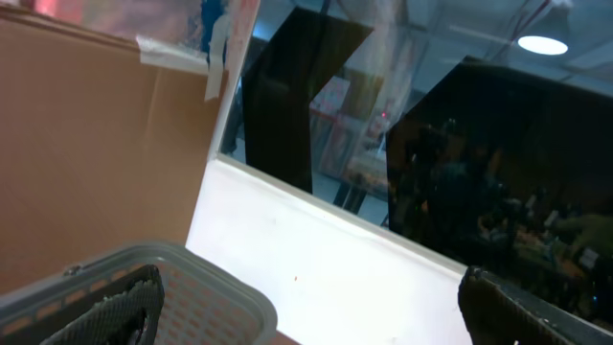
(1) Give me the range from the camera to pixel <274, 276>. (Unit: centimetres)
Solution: Depth: 84 cm.
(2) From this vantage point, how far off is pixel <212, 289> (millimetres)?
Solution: It's 551 mm away.
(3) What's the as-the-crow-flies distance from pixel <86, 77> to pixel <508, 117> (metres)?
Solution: They're about 0.79 m apart.
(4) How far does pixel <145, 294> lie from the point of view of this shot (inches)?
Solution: About 3 in.
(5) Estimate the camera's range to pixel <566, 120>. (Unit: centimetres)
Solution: 62 cm.
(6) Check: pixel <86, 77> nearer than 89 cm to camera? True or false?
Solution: true
